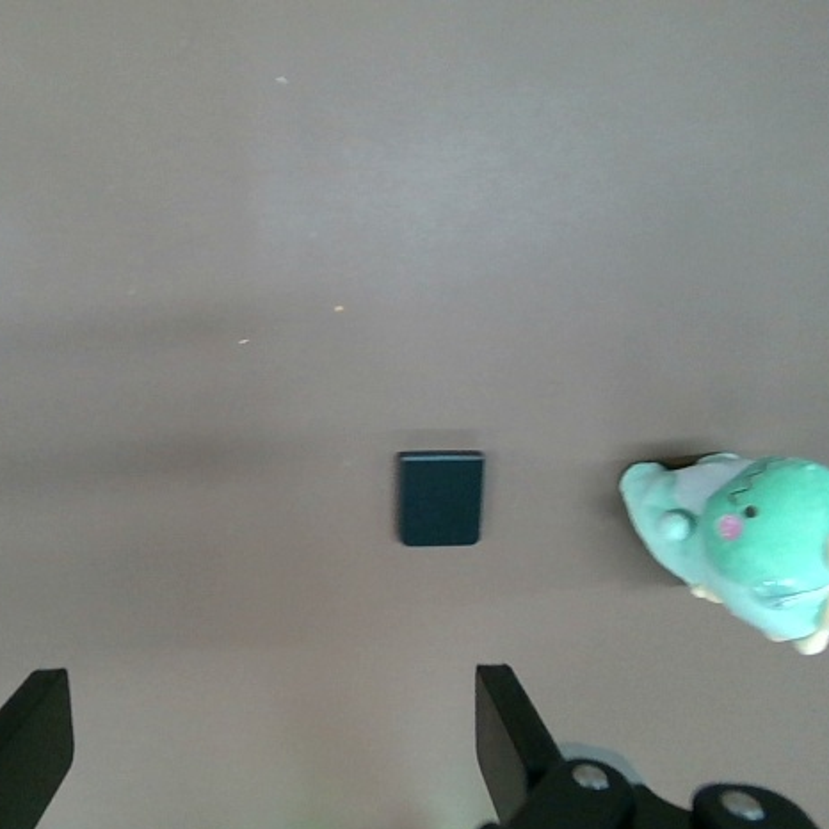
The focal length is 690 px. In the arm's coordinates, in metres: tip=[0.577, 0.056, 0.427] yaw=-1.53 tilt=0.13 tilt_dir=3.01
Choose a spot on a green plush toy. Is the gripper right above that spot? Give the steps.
Green plush toy: pixel (771, 538)
Spot straight below the gripper: (312, 375)
Error right in the picture ≈ 0.304 m
Error up in the picture ≈ -0.085 m
Picture right, in the arm's axes = (cos(yaw), sin(yaw)) = (cos(-1.53), sin(-1.53)) = (0.041, -0.999)
Picture up, in the arm's axes = (-sin(yaw), cos(yaw)) = (0.999, 0.041)
Move = error right * picture right + error up * picture up = 0.304 * (0.041, -0.999) + (-0.085) * (0.999, 0.041) = (-0.072, -0.307) m
Goal = tip + move = (0.577, 0.056) + (-0.072, -0.307) = (0.505, -0.251) m
Distance to move = sqrt((-0.072)^2 + (-0.307)^2) = 0.315 m
Lined up (within 0.02 m)? 0.315 >= 0.02, so no
